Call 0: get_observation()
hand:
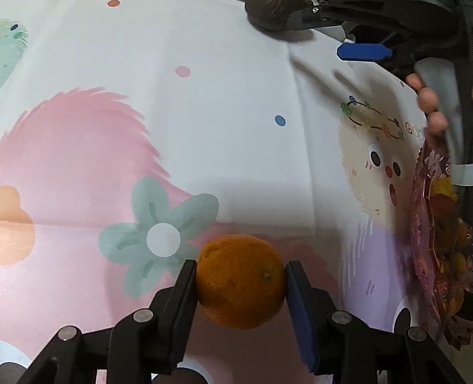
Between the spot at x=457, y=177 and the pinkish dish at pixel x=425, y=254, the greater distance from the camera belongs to the pinkish dish at pixel x=425, y=254.
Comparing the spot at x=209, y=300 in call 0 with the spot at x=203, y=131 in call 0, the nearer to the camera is the spot at x=209, y=300 in call 0.
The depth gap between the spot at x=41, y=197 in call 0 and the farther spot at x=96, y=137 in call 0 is 1 inch.
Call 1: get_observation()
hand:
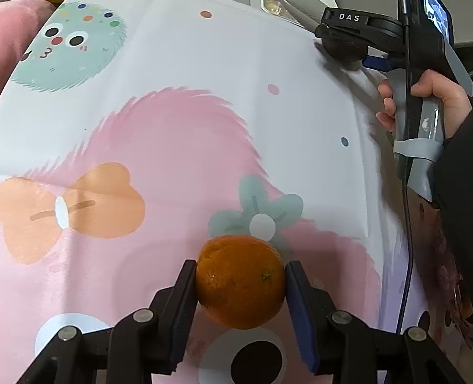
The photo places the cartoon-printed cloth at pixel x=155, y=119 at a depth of 7 inches.
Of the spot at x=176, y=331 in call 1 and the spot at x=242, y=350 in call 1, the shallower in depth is the spot at x=176, y=331 in call 1.
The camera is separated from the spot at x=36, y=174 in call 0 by 5 inches.
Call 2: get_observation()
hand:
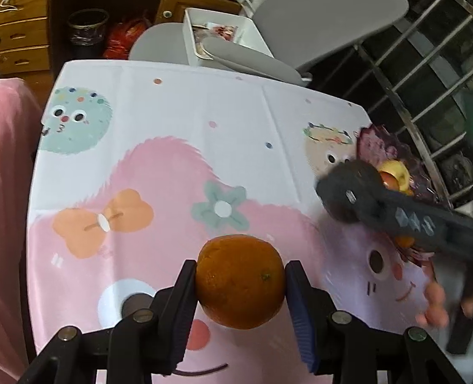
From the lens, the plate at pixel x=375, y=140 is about 18 inches away.
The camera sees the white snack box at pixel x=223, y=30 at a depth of 30 inches.
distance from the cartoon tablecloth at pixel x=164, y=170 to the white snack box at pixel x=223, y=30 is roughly 28 inches
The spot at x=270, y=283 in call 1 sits 4 inches from the camera.
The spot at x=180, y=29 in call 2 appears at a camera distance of 31 inches.
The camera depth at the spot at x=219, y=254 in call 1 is 4 inches.
